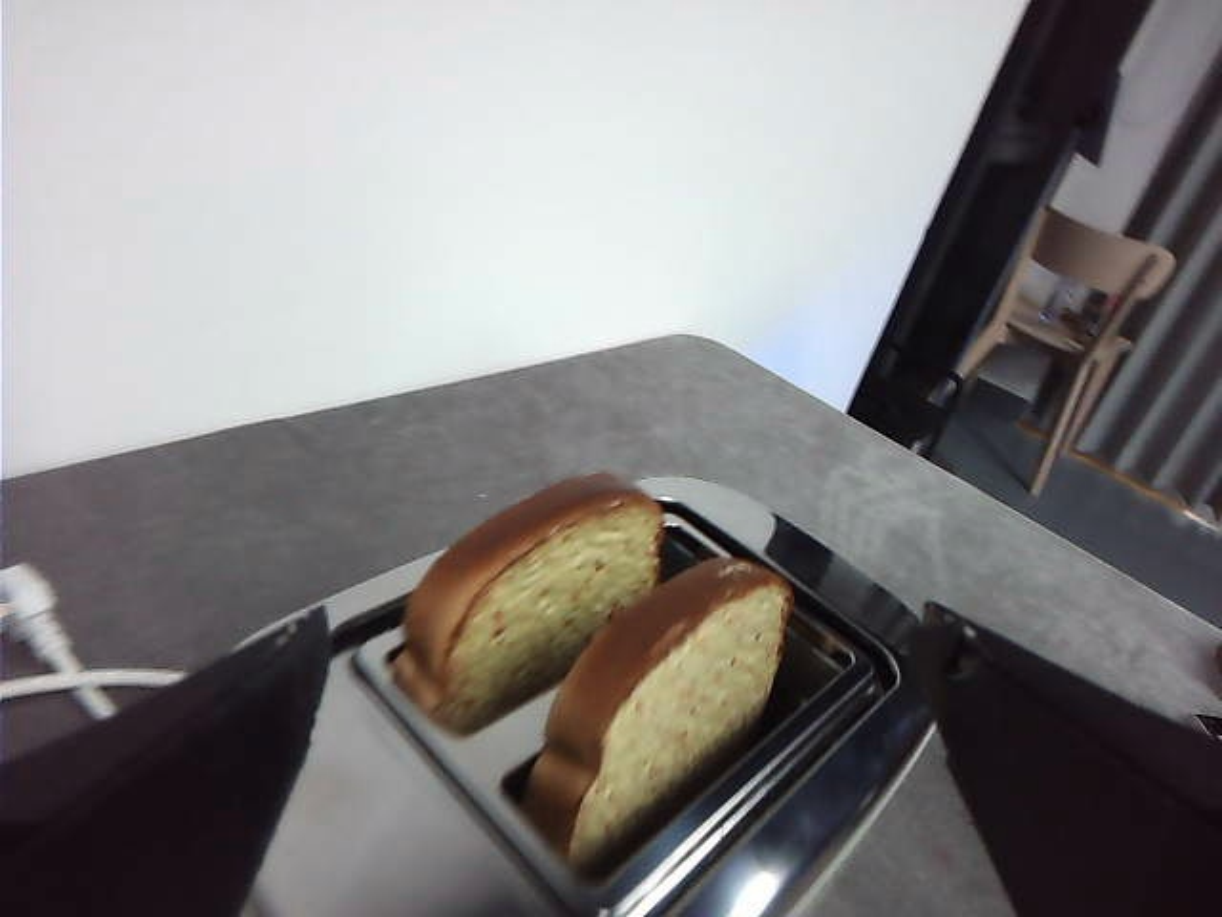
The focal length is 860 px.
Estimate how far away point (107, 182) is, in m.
0.492
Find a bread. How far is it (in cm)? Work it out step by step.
Pixel: (510, 602)
Opposite edges: (414, 701), (632, 487)
Span in the image = sqrt((632 - 414)^2 + (701 - 487)^2) = 305 px
True span: about 9.4 cm
Distance from the camera = focal length * true span / span in the image = 860 * 9.4 / 305 = 26.5 cm
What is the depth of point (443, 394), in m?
0.764
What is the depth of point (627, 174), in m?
0.817
